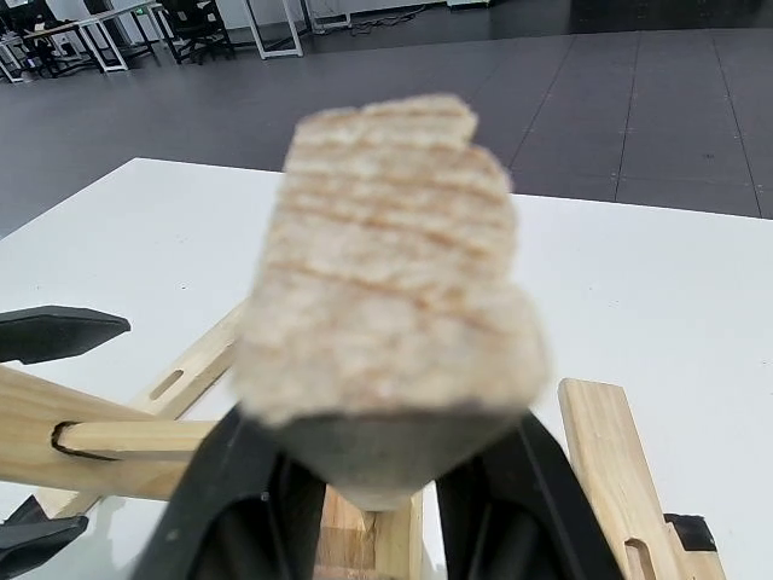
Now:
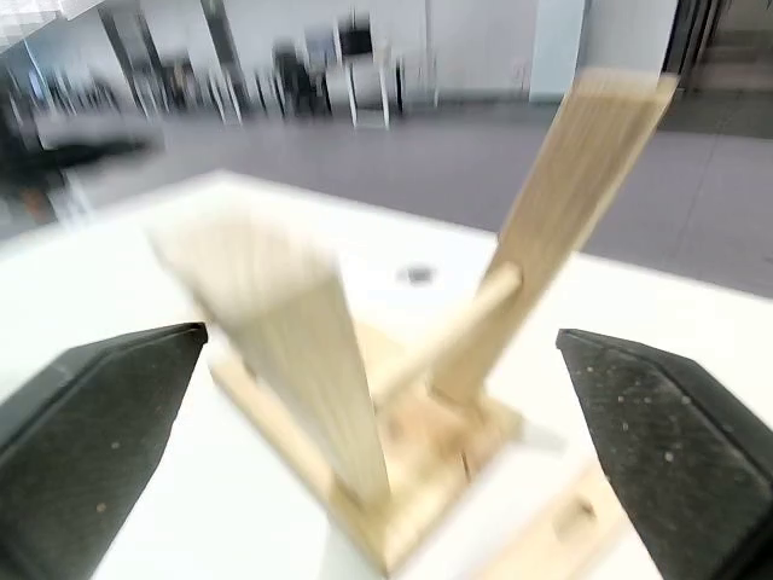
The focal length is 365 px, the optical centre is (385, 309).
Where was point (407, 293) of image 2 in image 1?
hidden
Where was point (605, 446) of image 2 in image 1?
on the gripper
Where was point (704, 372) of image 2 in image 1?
on the gripper
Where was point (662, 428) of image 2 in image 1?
on the gripper
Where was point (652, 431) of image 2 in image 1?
on the gripper
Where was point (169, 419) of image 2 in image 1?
on the gripper
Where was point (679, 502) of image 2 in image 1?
on the gripper
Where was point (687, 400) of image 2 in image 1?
on the gripper
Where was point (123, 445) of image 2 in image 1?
on the gripper
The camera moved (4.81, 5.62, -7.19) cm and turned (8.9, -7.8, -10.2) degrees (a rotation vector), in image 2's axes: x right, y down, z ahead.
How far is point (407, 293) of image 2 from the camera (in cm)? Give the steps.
Same point in image 1: hidden, so can't triangulate
Estimated depth ≈ 40.7 cm
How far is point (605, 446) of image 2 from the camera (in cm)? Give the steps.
Same point in image 1: it moves with the camera, so can't triangulate
Estimated depth ≈ 7.8 cm
